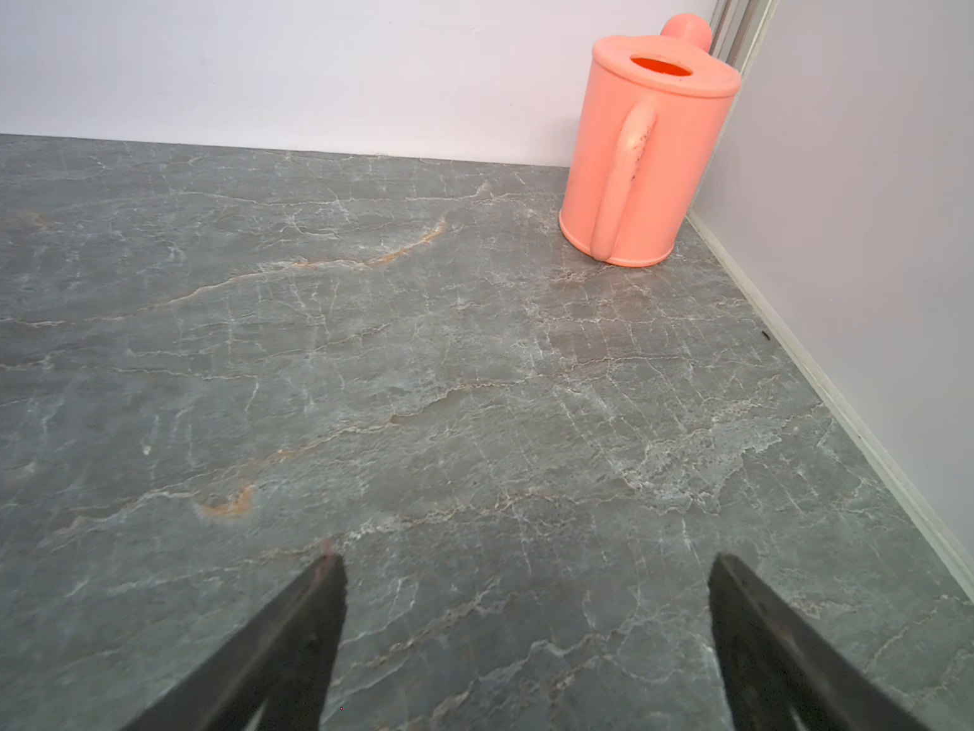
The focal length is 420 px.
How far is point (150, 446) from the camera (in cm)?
17.9
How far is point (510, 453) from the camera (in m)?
0.198
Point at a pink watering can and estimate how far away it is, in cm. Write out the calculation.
Pixel: (641, 150)
Opposite edges: (580, 124), (712, 151)
Apparent span = sqrt((712 - 580)**2 + (151 - 124)**2) = 135 px
Real span ~ 8.7 cm
Distance from the camera = focal length * real span / apparent span = 420 * 8.7 / 135 = 27.1 cm
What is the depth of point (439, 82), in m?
0.362
